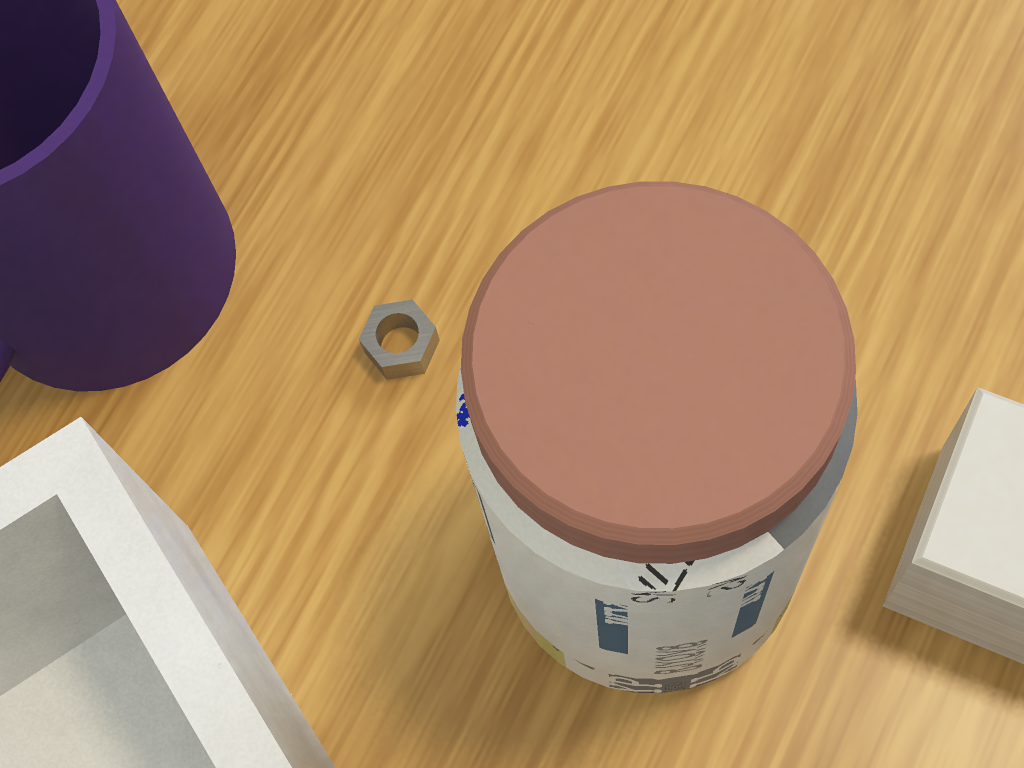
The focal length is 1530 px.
true width of the nut located at (391,321) ... 18 mm
the jar located at (655,427) width ... 65 mm
camera range to the jar located at (655,427) ... 232 mm
distance from camera to the nut located at (391,321) ... 366 mm
